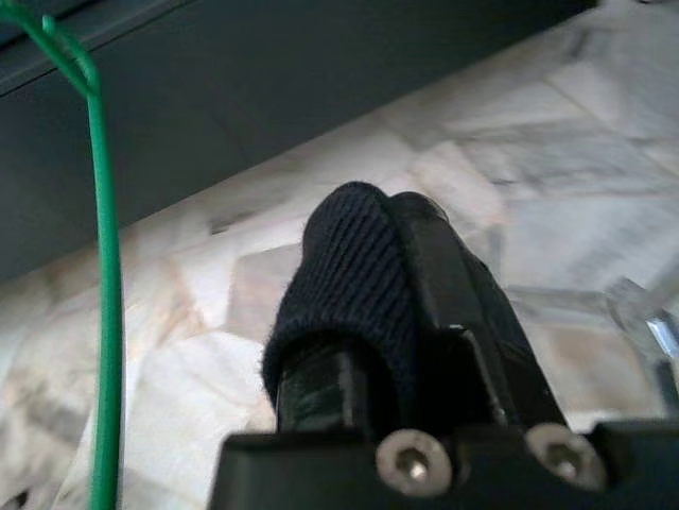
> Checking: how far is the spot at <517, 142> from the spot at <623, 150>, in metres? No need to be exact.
The distance is about 0.21m.
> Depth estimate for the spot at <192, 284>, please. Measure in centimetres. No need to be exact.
That's 108cm.
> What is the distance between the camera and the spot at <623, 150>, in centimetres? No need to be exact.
The depth is 90cm.
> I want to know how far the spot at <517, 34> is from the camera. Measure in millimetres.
Somewhere near 795mm.
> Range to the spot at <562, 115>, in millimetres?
1010mm.
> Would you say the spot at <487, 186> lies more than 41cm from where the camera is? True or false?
True.
